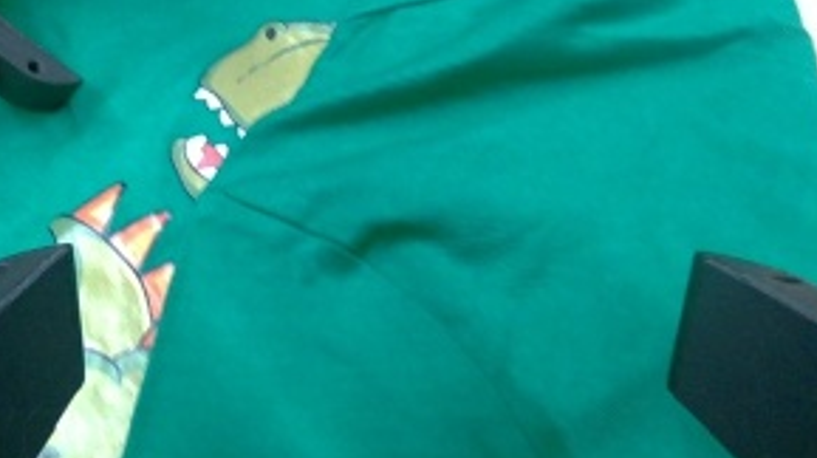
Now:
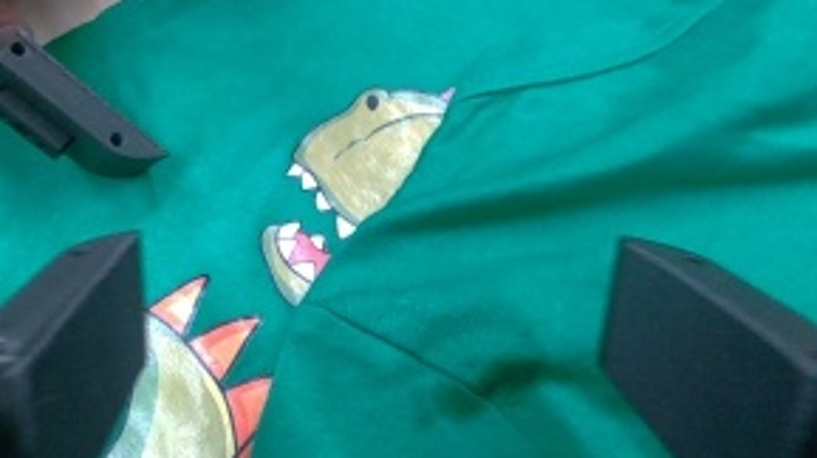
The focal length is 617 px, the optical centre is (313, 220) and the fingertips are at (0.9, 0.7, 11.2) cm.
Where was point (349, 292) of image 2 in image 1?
[243, 179]
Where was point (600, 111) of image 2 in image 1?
[462, 21]
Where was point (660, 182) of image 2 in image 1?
[511, 76]
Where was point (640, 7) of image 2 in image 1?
out of view
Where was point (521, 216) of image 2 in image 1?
[393, 111]
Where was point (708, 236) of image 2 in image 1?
[552, 118]
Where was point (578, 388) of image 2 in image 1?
[438, 243]
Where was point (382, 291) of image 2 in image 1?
[271, 176]
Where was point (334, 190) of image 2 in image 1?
[237, 108]
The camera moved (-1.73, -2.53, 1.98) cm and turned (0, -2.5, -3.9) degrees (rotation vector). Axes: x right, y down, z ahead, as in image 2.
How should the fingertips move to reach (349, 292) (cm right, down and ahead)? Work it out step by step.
Same point in image 1: (243, 179)
Lens distortion: small
With the camera's turn undone = (243, 179) rotated by (0, 2.5, 3.9) degrees = (273, 175)
Shift in y = 175 − 292 = -117 px
Pixels from centre = 175 − 220 = -45 px
Depth = (focal length × move down − pixels from centre × move ahead) / shift = (617 × (-2.53) − (-45) × 1.98) / (-117) = (-1561.01 − (-89.1)) / (-117) = -1471.91 / (-117) = 12.6 cm
Right of the camera = (x − centre x) × depth / focal length = (349 − 313) × 12.6 / 617 = 0.7 cm
Down from the camera = (y − centre y) × depth / focal length = (292 − 220) × 12.6 / 617 = 1.5 cm
Offset = (right, down, depth) − fingertips = (0.7, 1.5, 12.6) − (0.9, 0.7, 11.2) = (-0.2, 0.8, 1.4) cm
If I closed now, would that point be between the fingertips? maybe
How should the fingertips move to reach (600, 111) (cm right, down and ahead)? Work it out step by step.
Same point in image 1: (462, 21)
Lens distortion: small
With the camera's turn undone = (462, 21) rotated by (0, 2.5, 3.9) degrees = (504, 30)
Shift in x = 504 − 600 = -96 px
Pixels from centre = 504 − 313 = 191 px
Depth = (focal length × move right − pixels from centre × move ahead) / shift = (617 × (-1.73) − 191 × 1.98) / (-96) = (-1067.41 − 378.18) / (-96) = -1445.59 / (-96) = 15.1 cm
Right of the camera = (x − centre x) × depth / focal length = (600 − 313) × 15.1 / 617 = 7.0 cm
Down from the camera = (y − centre y) × depth / focal length = (111 − 220) × 15.1 / 617 = -2.7 cm
Offset = (right, down, depth) − fingertips = (7.0, -2.7, 15.1) − (0.9, 0.7, 11.2) = (6.1, -3.4, 3.9) cm
If I closed now, would that point be between the fingertips? no
